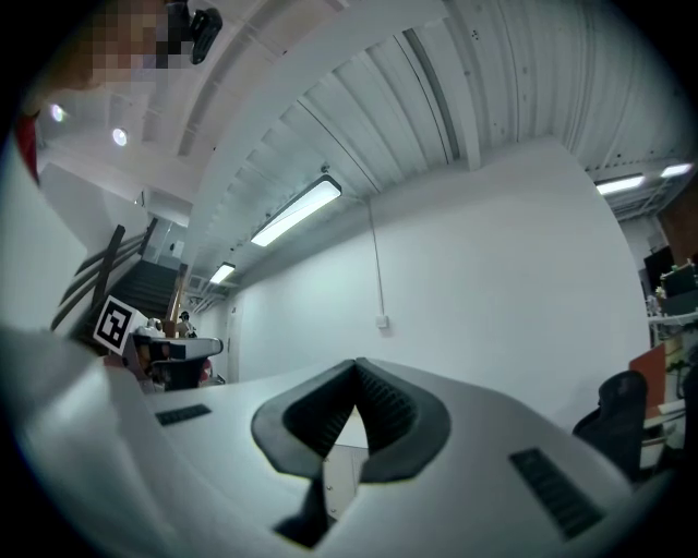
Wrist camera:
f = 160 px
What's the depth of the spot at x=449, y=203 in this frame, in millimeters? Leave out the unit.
1241
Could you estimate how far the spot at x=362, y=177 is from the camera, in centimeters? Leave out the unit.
153.4
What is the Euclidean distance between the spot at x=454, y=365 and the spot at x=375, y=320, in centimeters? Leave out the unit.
65.2
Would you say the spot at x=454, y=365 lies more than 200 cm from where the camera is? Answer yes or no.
No
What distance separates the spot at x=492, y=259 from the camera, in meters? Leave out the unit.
0.951
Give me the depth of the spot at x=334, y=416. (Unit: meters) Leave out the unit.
0.079
